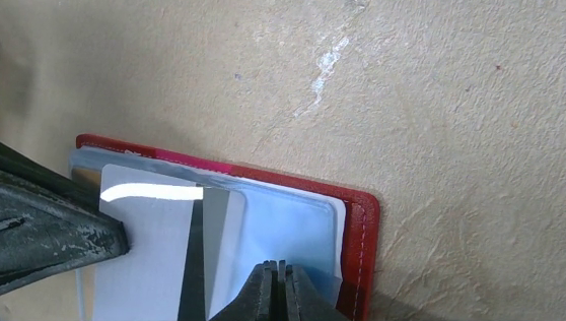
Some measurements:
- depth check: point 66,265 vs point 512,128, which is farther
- point 66,265
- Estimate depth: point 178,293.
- 18 cm
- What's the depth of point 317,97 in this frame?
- 14 cm
